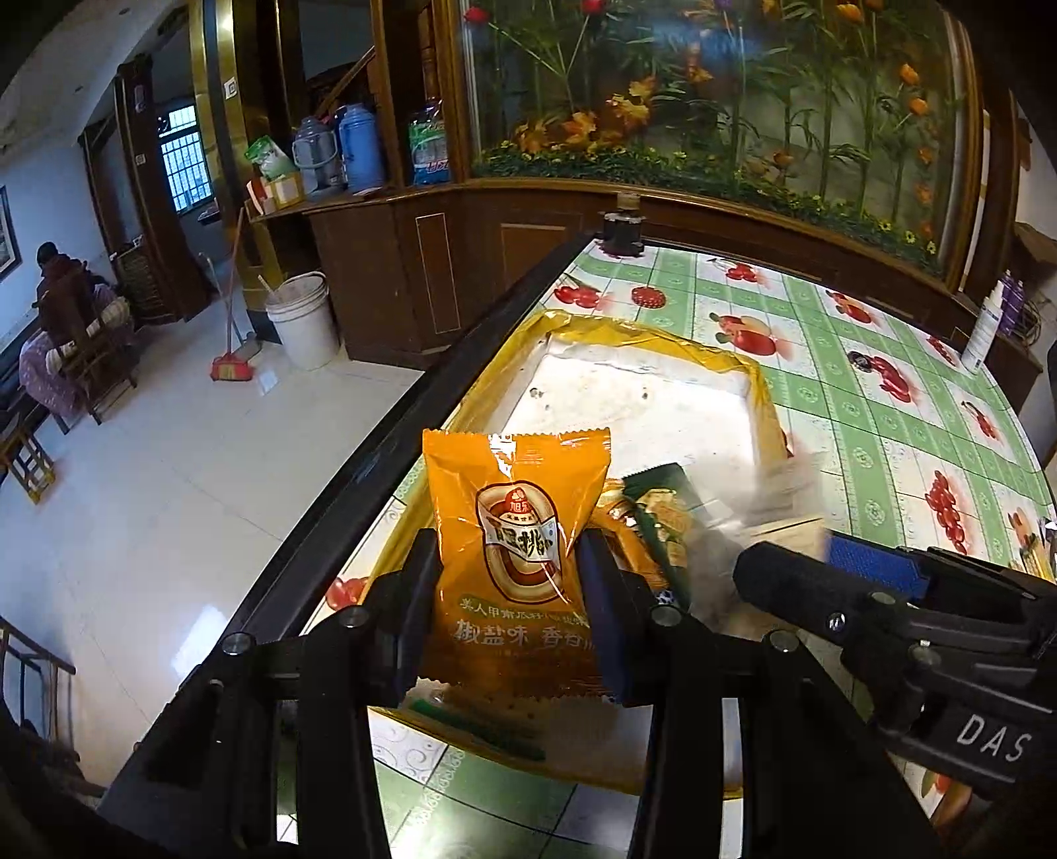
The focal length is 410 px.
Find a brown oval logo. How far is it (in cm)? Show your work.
Position in the image: (516, 528)
Edges: (512, 481), (534, 604)
Apparent span = sqrt((534 - 512)^2 + (604 - 481)^2) = 125 px
Actual span: about 3.6 cm
Depth = focal length * actual span / apparent span = 410 * 3.6 / 125 = 11.8 cm
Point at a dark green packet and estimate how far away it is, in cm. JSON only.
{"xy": [668, 501], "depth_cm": 19.4}
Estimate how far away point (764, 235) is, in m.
0.939
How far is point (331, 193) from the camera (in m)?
1.267
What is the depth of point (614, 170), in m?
1.038
